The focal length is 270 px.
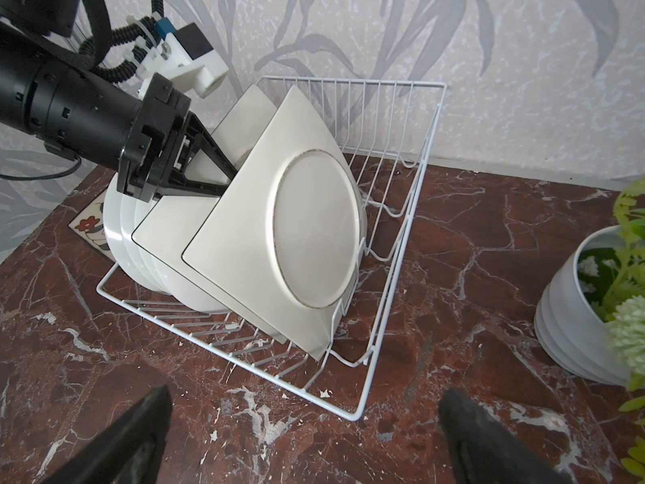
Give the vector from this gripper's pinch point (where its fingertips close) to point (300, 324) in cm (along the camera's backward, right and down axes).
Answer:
(-18.0, -1.4, 2.7)

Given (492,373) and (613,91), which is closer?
(492,373)

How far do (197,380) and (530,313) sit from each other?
438 mm

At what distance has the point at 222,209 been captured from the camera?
0.208m

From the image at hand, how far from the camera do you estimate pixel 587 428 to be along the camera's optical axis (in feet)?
0.971

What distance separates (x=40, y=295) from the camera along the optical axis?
0.457 metres

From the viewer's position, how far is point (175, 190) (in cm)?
21.2

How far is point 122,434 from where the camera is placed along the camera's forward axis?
6.7 centimetres

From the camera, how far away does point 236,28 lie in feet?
1.569

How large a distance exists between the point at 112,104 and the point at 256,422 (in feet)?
1.103

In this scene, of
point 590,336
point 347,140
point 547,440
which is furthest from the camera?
point 347,140

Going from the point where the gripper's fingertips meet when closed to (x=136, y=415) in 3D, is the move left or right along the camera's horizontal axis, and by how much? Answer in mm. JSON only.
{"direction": "left", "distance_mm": 45}

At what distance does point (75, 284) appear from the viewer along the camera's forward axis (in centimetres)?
46.1

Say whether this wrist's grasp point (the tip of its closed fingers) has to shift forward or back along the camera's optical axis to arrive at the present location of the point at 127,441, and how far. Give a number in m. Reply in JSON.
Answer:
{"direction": "back", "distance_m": 0.026}

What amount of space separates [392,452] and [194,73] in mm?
404

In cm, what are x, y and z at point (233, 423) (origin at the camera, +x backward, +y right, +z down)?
(-32.6, -11.1, 20.9)

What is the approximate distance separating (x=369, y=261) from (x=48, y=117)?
1.220 ft

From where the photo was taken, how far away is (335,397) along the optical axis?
33.0 centimetres

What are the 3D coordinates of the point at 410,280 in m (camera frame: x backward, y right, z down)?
(-0.398, 0.123, 0.052)

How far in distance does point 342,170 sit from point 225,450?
0.340 metres

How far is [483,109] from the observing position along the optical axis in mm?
454

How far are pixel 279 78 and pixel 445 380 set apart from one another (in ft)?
1.753

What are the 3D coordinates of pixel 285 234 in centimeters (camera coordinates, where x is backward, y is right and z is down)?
(-24.9, -3.5, -0.6)

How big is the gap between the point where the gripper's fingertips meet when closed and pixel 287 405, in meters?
0.276

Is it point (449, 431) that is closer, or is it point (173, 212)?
point (449, 431)

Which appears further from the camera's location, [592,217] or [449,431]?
[592,217]

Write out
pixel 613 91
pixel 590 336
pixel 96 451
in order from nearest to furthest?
pixel 96 451, pixel 590 336, pixel 613 91
